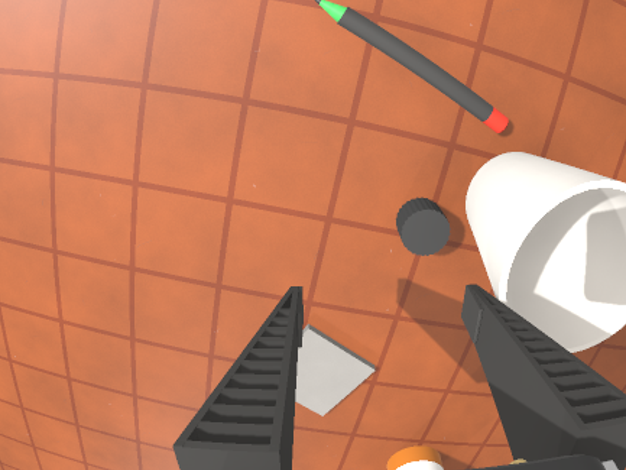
(1) Checking: how far is the cup at pixel column 568, row 249 from my camera right now?
a: 1041 millimetres
b: 368 millimetres
c: 219 millimetres
d: 619 millimetres
Solution: c: 219 millimetres
(2) Checking: how far is the pen at pixel column 415, row 64 from my camera right now?
a: 204 millimetres
b: 132 millimetres
Solution: a: 204 millimetres
(3) Checking: how far is pixel column 184, row 233 from my camera right now?
a: 412 millimetres
b: 252 millimetres
c: 676 millimetres
d: 1107 millimetres
Solution: b: 252 millimetres
